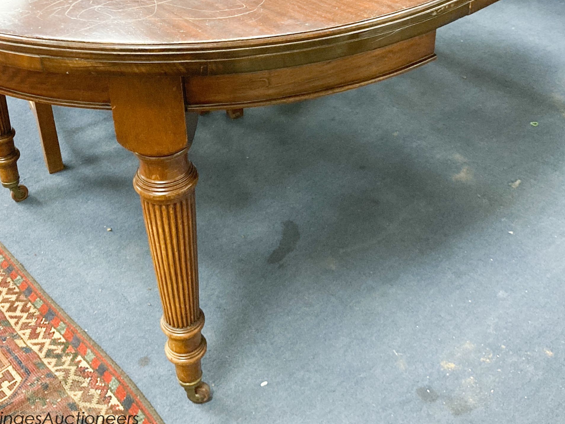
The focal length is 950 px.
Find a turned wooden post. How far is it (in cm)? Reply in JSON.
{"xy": [168, 209], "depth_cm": 187.2}
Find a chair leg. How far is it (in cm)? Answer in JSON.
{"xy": [48, 135], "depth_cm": 274.5}
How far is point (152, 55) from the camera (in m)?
1.61
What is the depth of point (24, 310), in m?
2.32
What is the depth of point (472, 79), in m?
3.26
